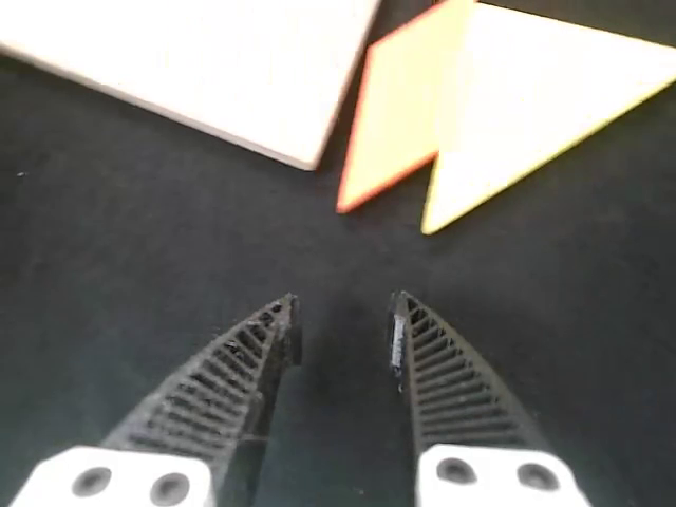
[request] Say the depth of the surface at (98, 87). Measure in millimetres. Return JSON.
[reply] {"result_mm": 143}
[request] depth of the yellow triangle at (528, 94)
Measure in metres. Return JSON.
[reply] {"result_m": 0.142}
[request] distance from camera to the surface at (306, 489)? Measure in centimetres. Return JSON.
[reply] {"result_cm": 13.6}
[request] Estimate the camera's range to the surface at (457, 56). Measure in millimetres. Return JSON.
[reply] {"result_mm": 144}
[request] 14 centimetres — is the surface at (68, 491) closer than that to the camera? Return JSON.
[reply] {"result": true}
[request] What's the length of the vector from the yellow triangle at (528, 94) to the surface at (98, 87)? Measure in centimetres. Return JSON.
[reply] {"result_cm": 12.7}
